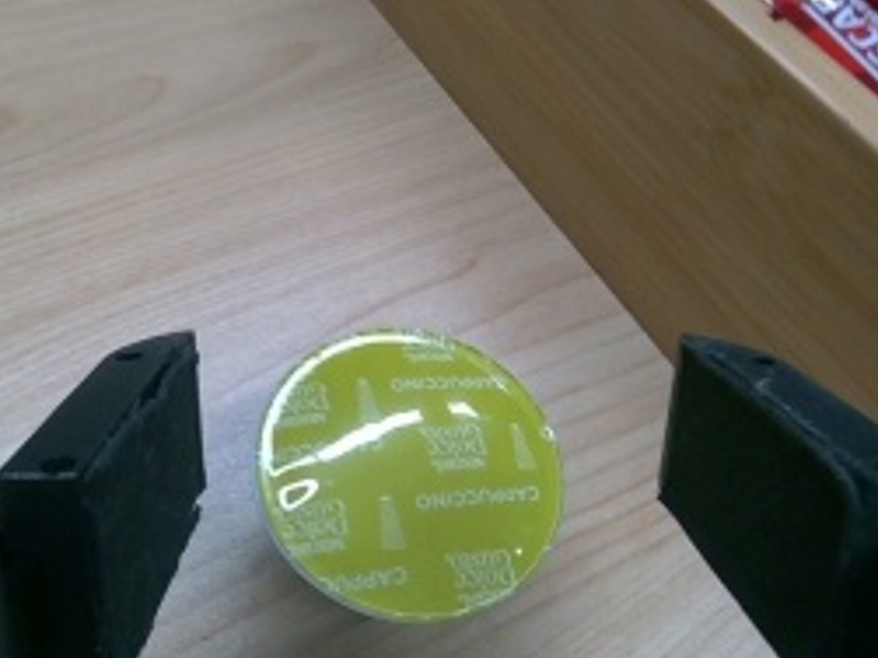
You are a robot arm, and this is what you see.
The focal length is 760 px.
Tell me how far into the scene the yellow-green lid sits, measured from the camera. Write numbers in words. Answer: one hundred twenty-six millimetres
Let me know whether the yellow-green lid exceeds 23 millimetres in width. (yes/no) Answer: yes
